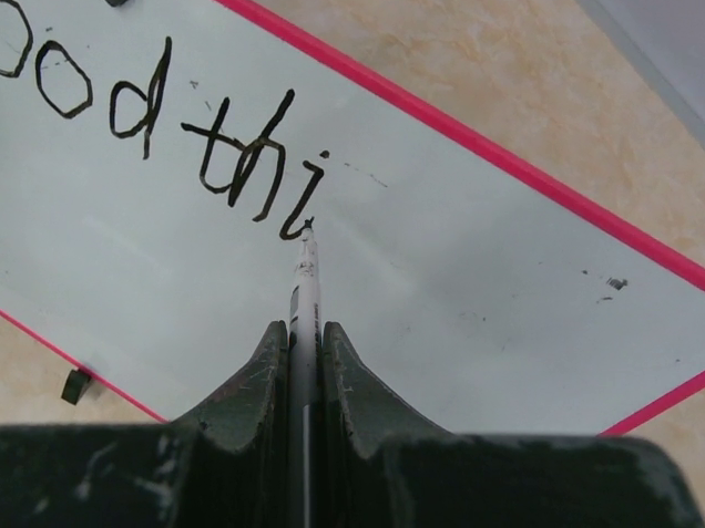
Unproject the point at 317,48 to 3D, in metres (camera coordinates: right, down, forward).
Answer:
(-0.013, -0.077, 0.171)

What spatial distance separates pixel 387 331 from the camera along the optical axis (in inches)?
9.13

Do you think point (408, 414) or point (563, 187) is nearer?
point (408, 414)

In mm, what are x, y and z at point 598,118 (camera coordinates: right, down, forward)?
(228, -135, 458)

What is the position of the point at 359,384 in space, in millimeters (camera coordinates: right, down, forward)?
(1, 24, 97)

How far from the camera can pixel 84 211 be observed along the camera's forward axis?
0.257 m

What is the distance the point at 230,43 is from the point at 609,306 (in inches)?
6.97

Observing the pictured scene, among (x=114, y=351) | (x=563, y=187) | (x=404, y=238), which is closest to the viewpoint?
(x=563, y=187)

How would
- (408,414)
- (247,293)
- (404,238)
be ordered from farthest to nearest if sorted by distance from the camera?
(247,293), (404,238), (408,414)

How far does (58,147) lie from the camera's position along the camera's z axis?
0.783ft

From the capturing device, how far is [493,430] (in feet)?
0.799

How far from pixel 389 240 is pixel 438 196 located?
3.0 cm

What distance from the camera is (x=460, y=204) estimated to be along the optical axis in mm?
186

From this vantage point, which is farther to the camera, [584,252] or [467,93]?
[467,93]

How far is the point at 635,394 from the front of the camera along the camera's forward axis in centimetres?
20.6

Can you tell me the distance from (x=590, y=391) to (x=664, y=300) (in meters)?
0.054

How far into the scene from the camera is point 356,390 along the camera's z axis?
0.093 m

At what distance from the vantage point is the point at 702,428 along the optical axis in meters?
0.432

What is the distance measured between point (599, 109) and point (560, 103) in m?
0.038

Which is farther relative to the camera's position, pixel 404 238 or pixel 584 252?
pixel 404 238

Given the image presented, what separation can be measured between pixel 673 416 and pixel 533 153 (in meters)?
0.262

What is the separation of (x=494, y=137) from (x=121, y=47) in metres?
0.335

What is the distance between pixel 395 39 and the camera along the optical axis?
1.460 feet
